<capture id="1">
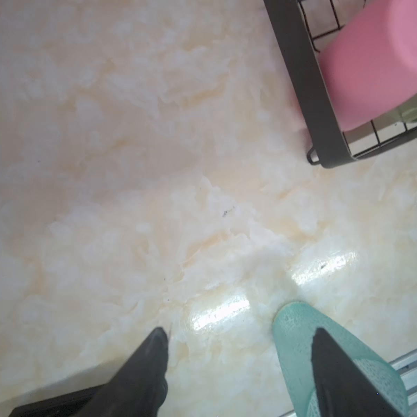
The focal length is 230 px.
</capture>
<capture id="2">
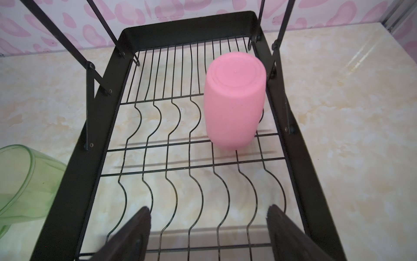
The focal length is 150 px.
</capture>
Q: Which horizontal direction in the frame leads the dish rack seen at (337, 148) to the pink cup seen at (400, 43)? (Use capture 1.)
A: right
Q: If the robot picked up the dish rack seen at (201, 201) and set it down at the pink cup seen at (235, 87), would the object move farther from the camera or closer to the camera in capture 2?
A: closer
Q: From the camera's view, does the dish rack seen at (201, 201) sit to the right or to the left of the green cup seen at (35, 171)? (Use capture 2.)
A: right
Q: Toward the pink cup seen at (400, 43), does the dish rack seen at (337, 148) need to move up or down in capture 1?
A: up
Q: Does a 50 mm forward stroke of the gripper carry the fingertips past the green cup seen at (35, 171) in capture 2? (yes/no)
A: no
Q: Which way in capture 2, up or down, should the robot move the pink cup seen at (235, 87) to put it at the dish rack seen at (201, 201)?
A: down
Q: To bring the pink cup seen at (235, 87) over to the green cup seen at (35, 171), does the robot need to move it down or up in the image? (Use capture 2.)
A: down
